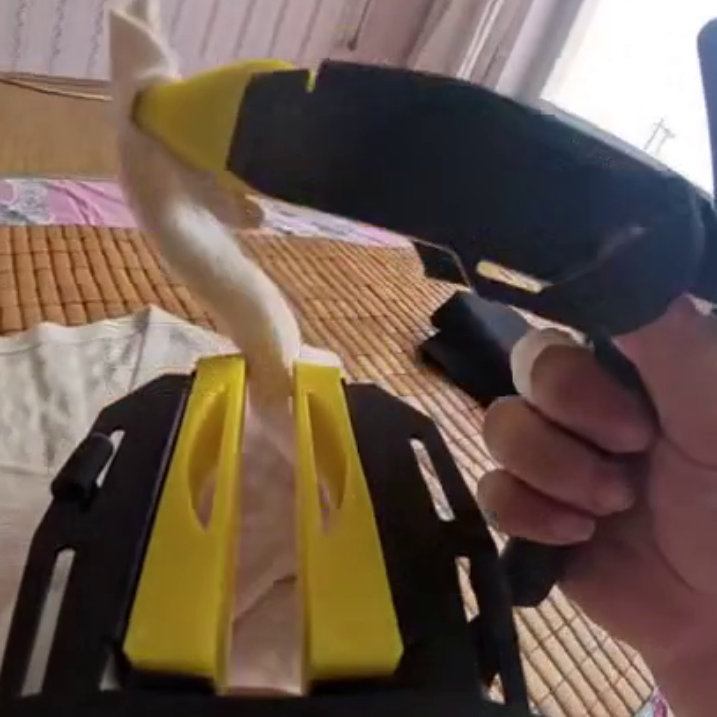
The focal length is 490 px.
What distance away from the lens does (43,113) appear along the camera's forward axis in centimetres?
93.8

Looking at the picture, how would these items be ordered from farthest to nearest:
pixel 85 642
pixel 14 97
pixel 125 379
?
pixel 14 97 → pixel 125 379 → pixel 85 642

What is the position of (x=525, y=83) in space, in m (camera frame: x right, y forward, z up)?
(0.716, 1.809, 1.108)

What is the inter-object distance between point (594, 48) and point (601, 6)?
184mm

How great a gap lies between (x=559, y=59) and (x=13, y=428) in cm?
215.5

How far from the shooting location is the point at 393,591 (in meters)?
0.071

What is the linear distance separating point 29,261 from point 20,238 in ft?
0.207

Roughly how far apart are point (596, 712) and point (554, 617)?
10.3 cm

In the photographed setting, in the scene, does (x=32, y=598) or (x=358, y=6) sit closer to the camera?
(x=32, y=598)

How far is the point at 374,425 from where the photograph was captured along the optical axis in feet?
0.330

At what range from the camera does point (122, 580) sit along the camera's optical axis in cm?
6.4

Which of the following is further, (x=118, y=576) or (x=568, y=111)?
(x=568, y=111)

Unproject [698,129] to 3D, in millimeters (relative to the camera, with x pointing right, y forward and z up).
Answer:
(1211, 1414, 775)

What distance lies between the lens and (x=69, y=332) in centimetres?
45.1

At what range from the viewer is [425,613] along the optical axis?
68 millimetres

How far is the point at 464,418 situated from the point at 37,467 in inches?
19.32

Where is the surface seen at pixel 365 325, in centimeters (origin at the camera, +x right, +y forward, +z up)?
(1.1, 71.4, 4.8)

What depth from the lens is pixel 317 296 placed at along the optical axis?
72.7cm

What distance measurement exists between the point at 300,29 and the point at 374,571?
77.64 inches

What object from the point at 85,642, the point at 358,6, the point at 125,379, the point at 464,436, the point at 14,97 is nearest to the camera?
the point at 85,642

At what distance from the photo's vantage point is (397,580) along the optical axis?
0.072 m

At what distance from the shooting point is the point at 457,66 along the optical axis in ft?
5.540

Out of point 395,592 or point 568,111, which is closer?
point 395,592
